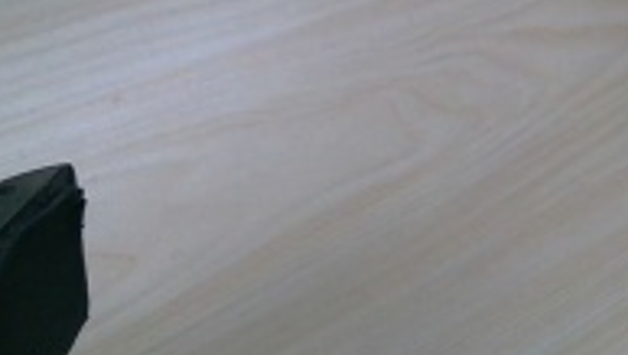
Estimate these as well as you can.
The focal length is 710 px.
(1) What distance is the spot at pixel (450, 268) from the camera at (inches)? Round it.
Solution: Roughly 11 in.
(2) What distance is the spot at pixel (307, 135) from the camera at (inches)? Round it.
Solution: Roughly 10 in.
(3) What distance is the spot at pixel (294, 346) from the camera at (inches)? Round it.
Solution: Roughly 10 in.
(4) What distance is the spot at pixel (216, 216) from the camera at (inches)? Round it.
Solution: Roughly 10 in.
